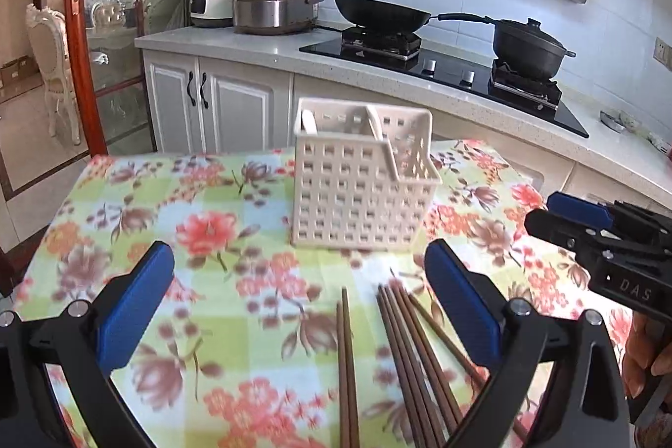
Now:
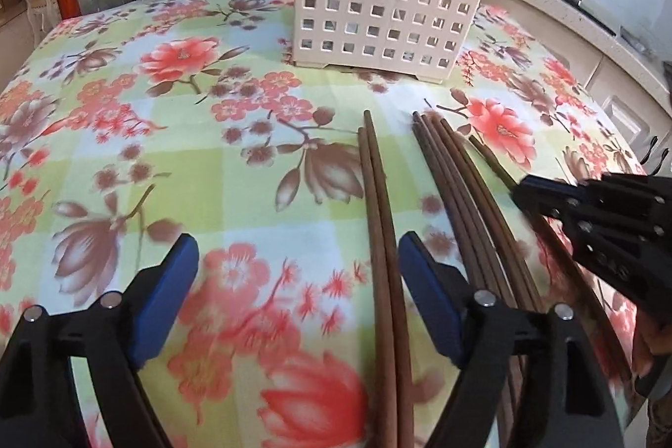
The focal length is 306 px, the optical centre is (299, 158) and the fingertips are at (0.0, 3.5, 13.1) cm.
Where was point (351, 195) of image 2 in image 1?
[329, 349]
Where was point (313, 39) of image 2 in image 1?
[307, 231]
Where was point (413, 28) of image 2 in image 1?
[381, 222]
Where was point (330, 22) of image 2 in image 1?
[320, 221]
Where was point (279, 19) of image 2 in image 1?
[282, 194]
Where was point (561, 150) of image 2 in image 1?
[508, 287]
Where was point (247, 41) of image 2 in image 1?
[259, 219]
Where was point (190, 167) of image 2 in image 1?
[225, 329]
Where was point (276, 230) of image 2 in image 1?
[281, 371]
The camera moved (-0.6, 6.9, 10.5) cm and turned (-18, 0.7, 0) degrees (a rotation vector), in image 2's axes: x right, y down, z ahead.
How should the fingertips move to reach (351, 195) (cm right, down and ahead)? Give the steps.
Match in image 1: (329, 349)
Lens distortion: too large to triangulate
Depth: about 17.0 cm
Right of the camera = (x - centre x) * depth / focal length = (351 - 299) * 17.0 / 306 = 2.9 cm
Down from the camera = (y - centre y) * depth / focal length = (195 - 158) * 17.0 / 306 = 2.1 cm
From the fingertips = (right, down, depth) - fingertips = (2.9, 2.1, 17.0) - (0.0, 3.5, 13.1) = (2.9, -1.4, 3.9) cm
Between the fingers? no
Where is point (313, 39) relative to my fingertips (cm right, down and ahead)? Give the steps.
Match in image 1: (307, 231)
Lens distortion: too large to triangulate
Depth: about 22.7 cm
Right of the camera: about 1.1 cm
Down from the camera: about -9.4 cm
From the fingertips = (right, down, depth) - fingertips = (1.1, -9.4, 22.7) - (0.0, 3.5, 13.1) = (1.1, -12.9, 9.6) cm
Between the fingers? no
